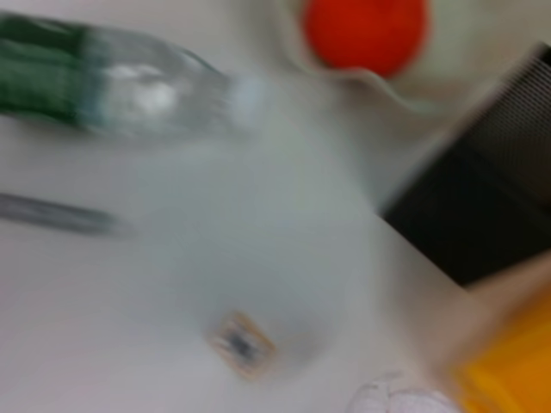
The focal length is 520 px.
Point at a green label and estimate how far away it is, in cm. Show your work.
Location: (40, 51)
Edge pixels: (31, 113), (46, 20)
Apparent size = √((46 − 31)² + (113 − 20)²) = 94 px
Actual size ≈ 5.1 cm
Depth = focal length × actual size / apparent size = 520 × 5.1 / 94 = 28.2 cm
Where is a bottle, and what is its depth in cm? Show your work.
Location: (96, 79)
Edge pixels: (119, 134), (135, 32)
Apparent size = √((135 − 119)² + (134 − 32)²) = 103 px
Actual size ≈ 5.7 cm
Depth = focal length × actual size / apparent size = 520 × 5.7 / 103 = 28.8 cm
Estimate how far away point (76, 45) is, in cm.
27.7
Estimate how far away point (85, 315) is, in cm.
28.6
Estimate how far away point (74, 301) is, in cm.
28.7
